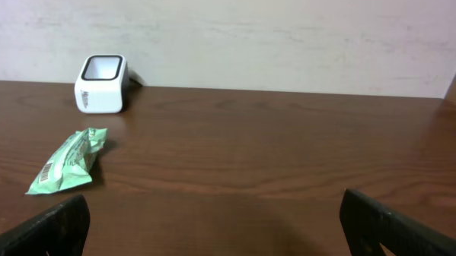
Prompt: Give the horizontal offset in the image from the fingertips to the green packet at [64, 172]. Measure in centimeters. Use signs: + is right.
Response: -17.8

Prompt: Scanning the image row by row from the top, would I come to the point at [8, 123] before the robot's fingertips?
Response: yes

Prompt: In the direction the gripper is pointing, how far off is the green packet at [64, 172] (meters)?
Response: 0.174

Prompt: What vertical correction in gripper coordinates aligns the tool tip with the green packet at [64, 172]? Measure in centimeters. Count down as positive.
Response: 10.4

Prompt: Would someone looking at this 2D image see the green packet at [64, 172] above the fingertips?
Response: yes

